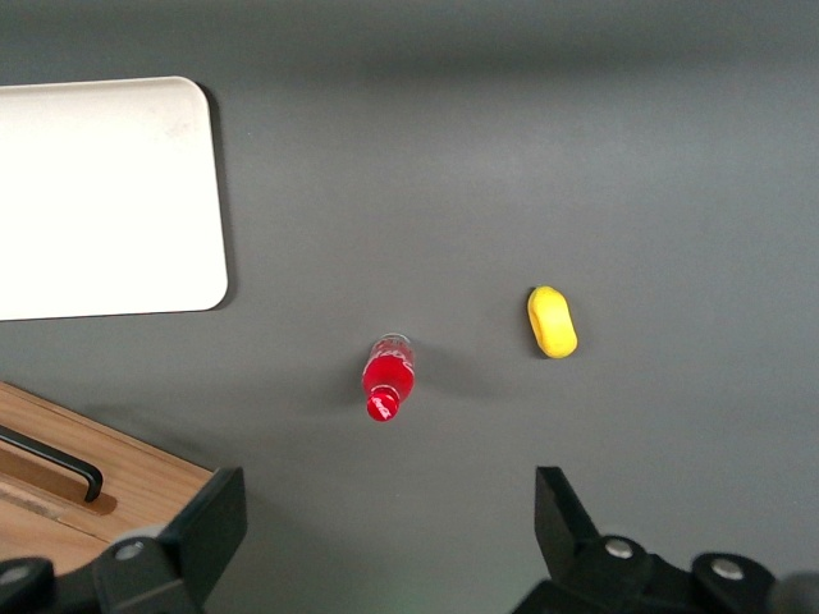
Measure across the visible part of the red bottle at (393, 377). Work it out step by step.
Physical size ≈ 4.9 cm
Opposite edges: (362, 377), (413, 377)
Size in the image = 413 - 362 = 51 px
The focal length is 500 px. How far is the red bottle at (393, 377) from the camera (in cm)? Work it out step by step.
Distance = focal length × physical size / size in the image = 500 × 4.9 / 51 = 48.0 cm
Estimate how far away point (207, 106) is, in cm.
55.6
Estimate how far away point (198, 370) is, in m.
0.60
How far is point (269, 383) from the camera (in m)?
0.60
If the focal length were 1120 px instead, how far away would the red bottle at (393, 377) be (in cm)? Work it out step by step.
Distance = focal length × physical size / size in the image = 1120 × 4.9 / 51 = 107.6 cm
